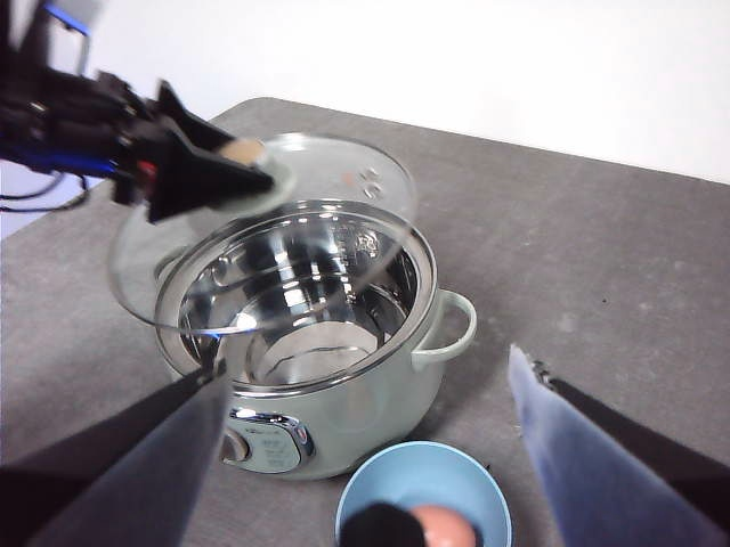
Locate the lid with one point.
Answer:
(343, 171)

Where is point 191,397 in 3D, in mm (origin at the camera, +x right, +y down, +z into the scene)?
(-37, 25, 104)

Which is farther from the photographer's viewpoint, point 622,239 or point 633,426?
point 622,239

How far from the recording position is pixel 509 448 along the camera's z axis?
450mm

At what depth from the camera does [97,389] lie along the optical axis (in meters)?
0.543

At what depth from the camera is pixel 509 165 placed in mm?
789

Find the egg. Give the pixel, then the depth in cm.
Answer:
[444,528], 36.8 cm

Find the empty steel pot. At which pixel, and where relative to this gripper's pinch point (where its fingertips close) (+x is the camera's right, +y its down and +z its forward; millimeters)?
[309,309], offset (-68, 14, 412)

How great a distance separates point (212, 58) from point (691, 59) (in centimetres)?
89.9

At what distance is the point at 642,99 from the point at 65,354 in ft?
2.579

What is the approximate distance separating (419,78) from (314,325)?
0.514 m

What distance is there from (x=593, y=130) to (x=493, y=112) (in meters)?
0.157

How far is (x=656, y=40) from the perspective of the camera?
640mm

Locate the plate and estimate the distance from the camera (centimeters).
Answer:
[388,484], 40.5 centimeters

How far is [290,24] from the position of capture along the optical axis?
3.090ft

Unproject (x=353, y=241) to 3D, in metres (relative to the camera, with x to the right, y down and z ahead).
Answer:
(-0.021, -0.030, 0.505)

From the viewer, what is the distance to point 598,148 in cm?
76.9

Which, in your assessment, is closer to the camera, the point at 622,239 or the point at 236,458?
the point at 236,458

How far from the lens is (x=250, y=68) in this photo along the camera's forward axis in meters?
1.071

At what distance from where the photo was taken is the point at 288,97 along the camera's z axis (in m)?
1.066

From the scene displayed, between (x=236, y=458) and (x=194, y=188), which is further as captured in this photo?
(x=236, y=458)
